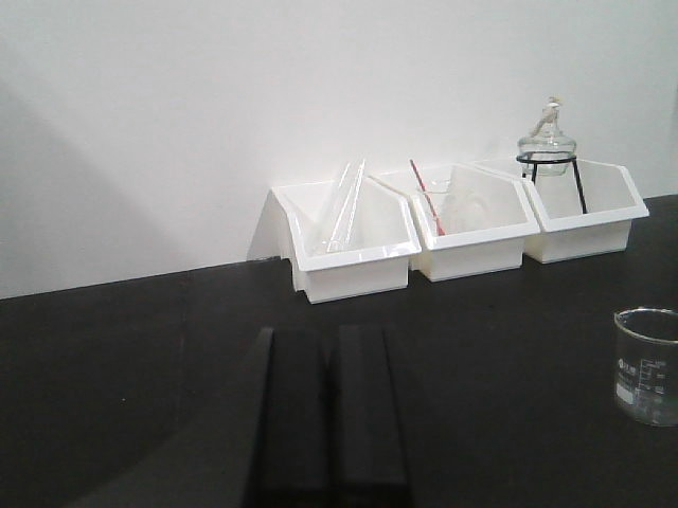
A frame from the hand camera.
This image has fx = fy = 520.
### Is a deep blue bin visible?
no

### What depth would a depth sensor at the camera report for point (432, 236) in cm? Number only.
64.5

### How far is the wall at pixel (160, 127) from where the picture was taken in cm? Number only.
74.9

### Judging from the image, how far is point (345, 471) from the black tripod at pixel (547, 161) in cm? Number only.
73.4

